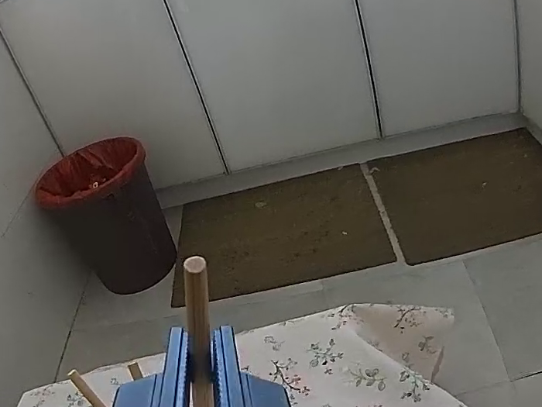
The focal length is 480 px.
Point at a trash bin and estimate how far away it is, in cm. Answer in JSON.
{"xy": [100, 194], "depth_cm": 93.9}
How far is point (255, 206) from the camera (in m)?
1.230
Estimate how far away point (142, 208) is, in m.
1.030
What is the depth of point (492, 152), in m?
1.075
